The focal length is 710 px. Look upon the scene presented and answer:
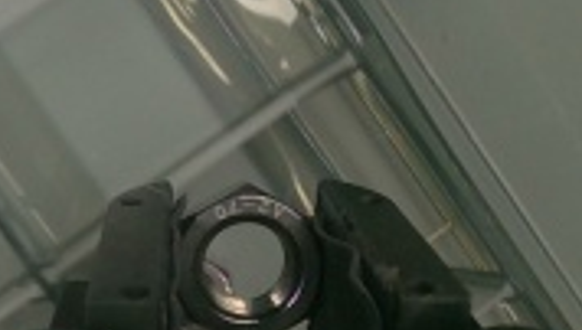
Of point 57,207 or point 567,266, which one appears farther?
point 567,266

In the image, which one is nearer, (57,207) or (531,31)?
(57,207)

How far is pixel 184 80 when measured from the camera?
0.507ft

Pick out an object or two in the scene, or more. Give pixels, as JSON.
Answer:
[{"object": "dark metal hex nut", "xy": [243, 272]}]

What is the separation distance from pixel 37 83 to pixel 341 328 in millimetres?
90

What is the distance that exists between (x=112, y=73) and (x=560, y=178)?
10.5cm

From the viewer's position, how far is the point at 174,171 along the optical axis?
153 mm

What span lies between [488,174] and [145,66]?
0.081 meters

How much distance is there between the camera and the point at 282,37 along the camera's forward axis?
0.529 ft

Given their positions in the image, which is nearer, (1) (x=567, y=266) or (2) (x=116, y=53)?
(2) (x=116, y=53)

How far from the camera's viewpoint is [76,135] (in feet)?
0.482

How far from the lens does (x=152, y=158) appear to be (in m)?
0.152

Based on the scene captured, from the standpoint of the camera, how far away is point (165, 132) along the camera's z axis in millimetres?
153

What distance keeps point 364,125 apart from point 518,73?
0.037 m

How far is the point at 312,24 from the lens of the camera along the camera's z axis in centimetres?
16.3

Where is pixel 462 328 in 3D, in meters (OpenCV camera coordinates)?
(0.017, 0.017, 0.075)

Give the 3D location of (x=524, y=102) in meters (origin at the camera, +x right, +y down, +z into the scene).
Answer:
(0.052, -0.014, 0.172)

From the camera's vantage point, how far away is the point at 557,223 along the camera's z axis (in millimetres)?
175
